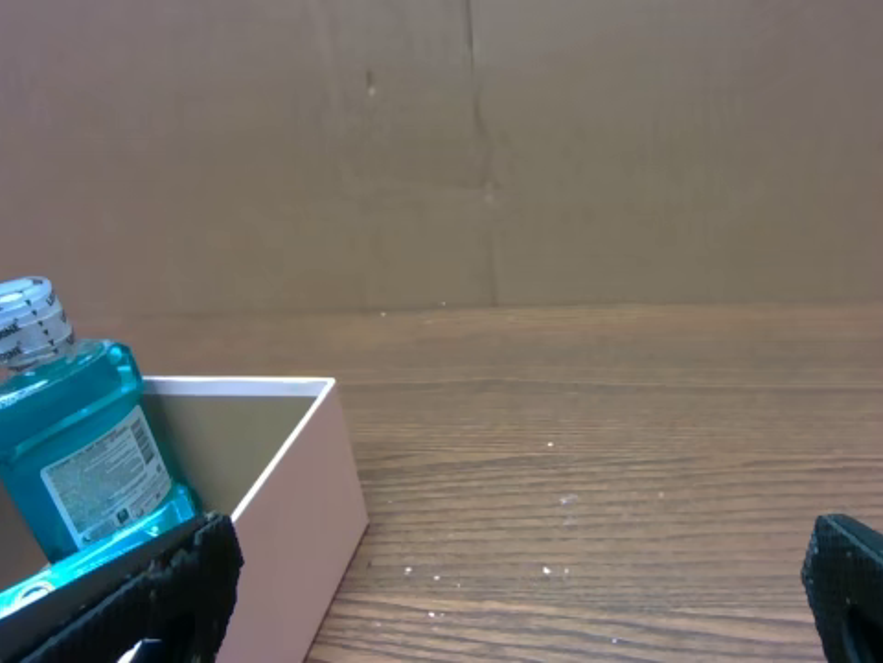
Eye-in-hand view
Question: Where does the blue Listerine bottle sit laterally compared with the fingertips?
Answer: Left: 21 cm.

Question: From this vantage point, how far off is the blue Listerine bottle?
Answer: About 27 cm.

